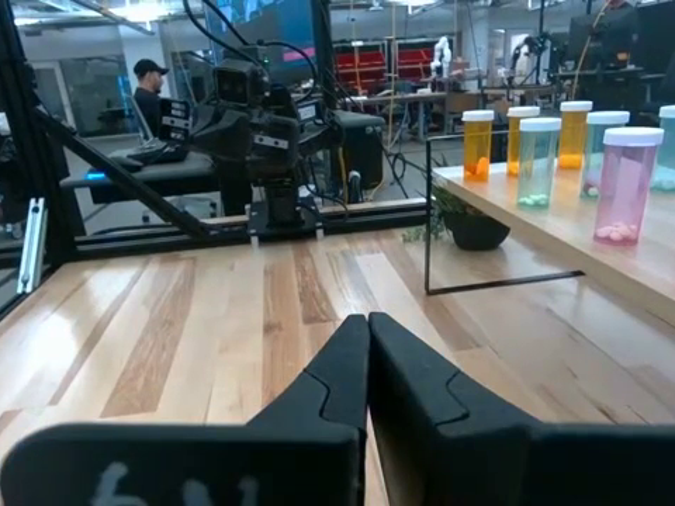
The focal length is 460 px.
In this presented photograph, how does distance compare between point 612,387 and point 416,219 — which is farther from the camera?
point 416,219

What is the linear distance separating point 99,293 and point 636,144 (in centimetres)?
60.4

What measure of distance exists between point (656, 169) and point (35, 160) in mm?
765

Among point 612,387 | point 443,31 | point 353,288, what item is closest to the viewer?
point 612,387

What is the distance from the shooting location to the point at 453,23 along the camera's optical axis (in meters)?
4.324

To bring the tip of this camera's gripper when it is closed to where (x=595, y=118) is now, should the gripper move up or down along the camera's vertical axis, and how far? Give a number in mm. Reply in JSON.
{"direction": "up", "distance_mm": 118}

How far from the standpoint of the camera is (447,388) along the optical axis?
0.224ft

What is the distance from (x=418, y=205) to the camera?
2.742ft

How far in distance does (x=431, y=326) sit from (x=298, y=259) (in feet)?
0.839

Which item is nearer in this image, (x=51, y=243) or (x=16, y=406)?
(x=16, y=406)

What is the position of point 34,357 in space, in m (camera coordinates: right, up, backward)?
(-0.314, -0.109, -0.456)

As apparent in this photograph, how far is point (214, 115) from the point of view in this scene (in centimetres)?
54.2

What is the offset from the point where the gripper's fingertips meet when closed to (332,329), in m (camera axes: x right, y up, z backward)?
(-0.013, -0.062, -0.371)

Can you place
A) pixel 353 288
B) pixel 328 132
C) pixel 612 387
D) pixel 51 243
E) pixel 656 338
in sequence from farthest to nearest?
pixel 328 132
pixel 51 243
pixel 353 288
pixel 656 338
pixel 612 387

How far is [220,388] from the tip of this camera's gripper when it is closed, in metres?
0.323

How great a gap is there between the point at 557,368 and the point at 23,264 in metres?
0.686

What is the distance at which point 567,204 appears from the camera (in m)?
0.348

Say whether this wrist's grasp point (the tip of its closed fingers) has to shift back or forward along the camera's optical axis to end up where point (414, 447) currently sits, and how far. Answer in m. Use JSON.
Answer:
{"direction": "back", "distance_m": 0.042}

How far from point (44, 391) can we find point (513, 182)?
0.471 m

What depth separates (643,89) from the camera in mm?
4542

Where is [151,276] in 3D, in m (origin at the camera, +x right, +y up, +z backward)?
(-0.268, -0.033, -0.642)

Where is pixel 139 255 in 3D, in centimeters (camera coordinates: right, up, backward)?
(-32.2, -0.4, -72.8)

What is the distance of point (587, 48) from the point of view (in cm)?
435.6

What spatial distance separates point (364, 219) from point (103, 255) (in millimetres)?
436

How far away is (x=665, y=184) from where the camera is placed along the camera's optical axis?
35.1 centimetres

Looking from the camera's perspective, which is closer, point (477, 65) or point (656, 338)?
point (656, 338)

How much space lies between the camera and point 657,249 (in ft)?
0.855
